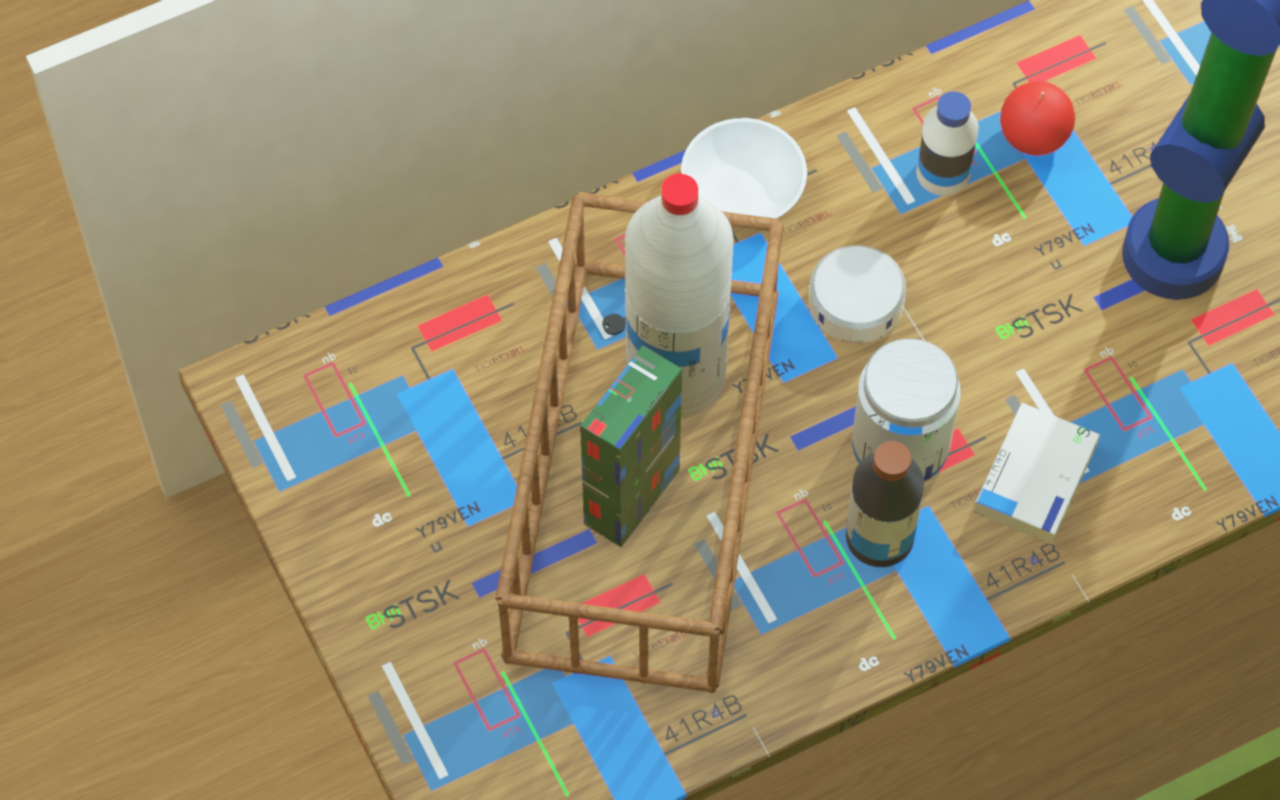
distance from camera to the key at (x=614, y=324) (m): 2.75
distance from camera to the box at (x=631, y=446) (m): 2.51
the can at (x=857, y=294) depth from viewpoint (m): 2.73
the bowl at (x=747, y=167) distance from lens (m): 2.83
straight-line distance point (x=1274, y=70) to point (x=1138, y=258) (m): 0.27
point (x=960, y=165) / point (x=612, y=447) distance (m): 0.49
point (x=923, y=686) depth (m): 2.61
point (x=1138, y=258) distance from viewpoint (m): 2.75
